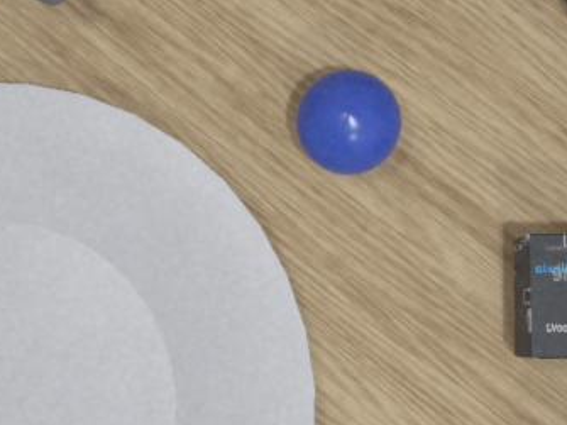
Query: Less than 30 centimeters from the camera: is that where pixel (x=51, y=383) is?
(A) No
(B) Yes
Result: A
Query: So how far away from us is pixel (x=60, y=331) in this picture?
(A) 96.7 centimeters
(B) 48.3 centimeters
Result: B
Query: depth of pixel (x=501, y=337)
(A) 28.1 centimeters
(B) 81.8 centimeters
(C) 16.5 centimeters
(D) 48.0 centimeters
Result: D
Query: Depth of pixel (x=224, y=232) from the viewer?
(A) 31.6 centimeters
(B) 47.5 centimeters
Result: B
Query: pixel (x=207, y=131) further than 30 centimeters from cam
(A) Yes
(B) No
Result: A
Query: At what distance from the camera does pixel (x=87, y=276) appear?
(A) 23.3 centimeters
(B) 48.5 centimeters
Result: B
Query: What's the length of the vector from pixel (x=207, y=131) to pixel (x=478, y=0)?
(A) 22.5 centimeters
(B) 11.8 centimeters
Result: B
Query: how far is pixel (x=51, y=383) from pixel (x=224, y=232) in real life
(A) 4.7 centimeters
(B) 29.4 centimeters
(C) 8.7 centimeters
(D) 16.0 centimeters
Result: C
